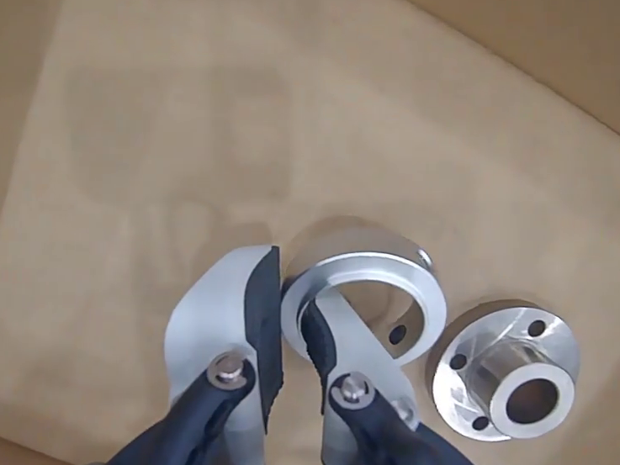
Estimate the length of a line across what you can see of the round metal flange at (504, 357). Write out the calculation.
Actual size ≈ 4.7 cm
Edge pixels: (504, 304), (504, 440)
Size in the image = 440 − 304 = 136 px
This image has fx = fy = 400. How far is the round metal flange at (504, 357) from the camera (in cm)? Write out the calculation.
Depth = focal length × actual size ÷ size in the image = 400 × 4.7 ÷ 136 = 13.8 cm
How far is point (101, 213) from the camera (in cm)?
13.0
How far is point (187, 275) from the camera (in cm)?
13.7
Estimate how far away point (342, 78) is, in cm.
12.1
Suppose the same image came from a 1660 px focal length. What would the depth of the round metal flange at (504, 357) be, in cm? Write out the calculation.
Depth = focal length × actual size ÷ size in the image = 1660 × 4.7 ÷ 136 = 57.4 cm
